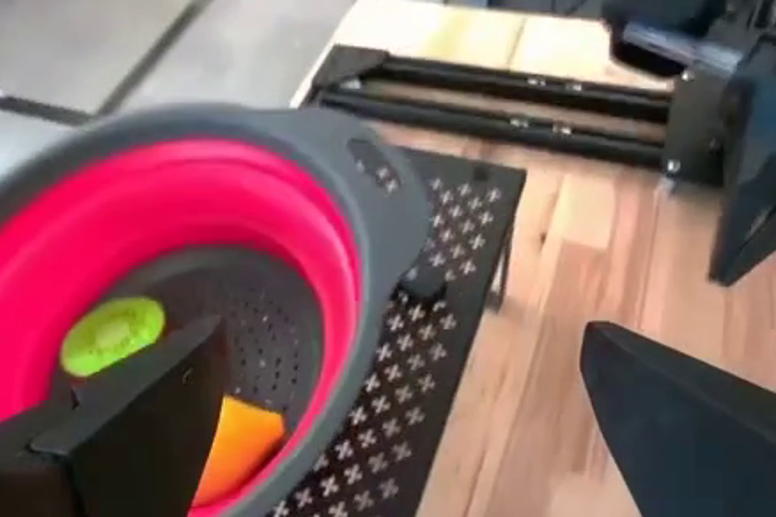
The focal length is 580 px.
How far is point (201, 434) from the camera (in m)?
0.092
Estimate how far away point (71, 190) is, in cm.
27.2
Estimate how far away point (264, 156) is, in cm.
26.3
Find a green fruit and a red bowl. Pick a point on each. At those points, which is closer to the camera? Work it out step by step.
Green fruit: pixel (114, 331), depth: about 25.8 cm
Red bowl: pixel (142, 252), depth: about 29.7 cm
Compare the depths: 25.8 < 29.7
Closer: green fruit
